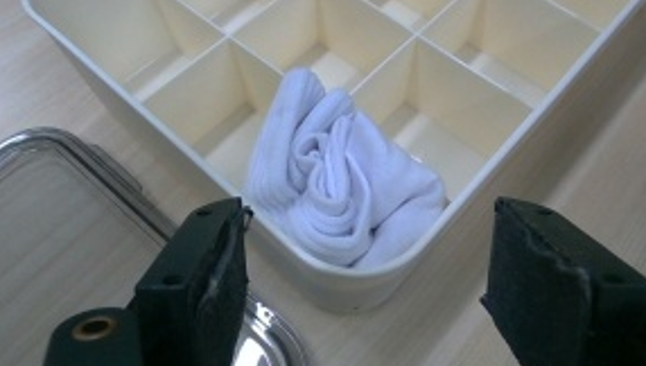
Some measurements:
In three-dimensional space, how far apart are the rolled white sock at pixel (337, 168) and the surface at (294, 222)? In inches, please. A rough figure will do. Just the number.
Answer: 1
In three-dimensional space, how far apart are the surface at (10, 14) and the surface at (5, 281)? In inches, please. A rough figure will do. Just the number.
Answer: 7
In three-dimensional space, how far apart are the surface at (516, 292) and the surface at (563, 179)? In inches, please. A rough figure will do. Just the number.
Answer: 7
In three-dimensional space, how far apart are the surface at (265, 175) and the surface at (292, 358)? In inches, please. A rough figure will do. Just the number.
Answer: 3
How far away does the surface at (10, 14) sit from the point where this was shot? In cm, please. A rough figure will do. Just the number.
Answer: 31
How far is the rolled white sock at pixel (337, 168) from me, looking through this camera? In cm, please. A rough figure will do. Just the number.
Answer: 17
